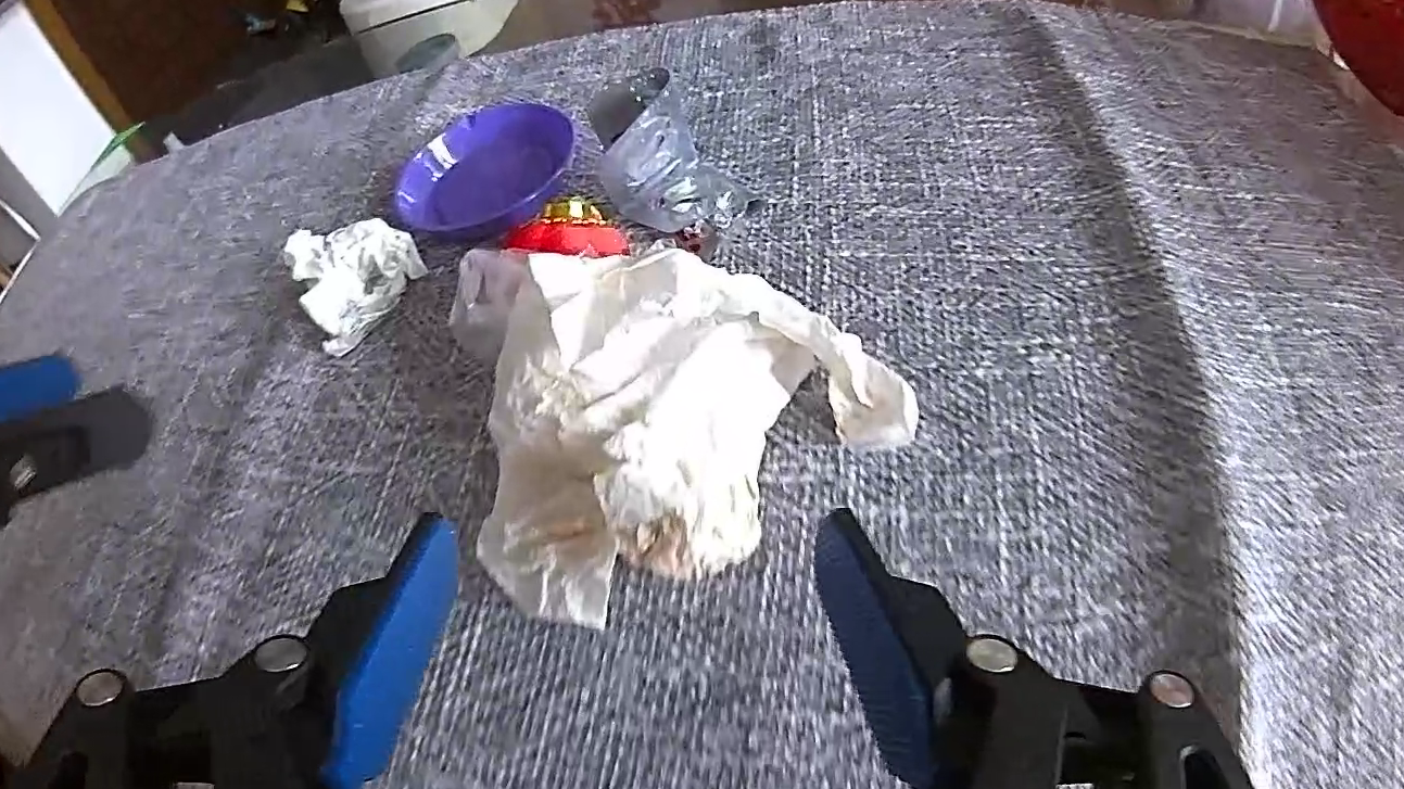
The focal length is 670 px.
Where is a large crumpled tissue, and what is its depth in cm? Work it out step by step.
Position in the image: (655, 427)
Edge pixels: (682, 249), (690, 581)
Apparent span = sqrt((690 - 682)**2 + (581 - 249)**2) = 332 px
Physical span ~ 7.7 cm
Depth = focal length * physical span / apparent span = 670 * 7.7 / 332 = 15.5 cm
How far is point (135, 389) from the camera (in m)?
0.26
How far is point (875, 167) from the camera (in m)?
0.22
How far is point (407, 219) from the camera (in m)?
0.25
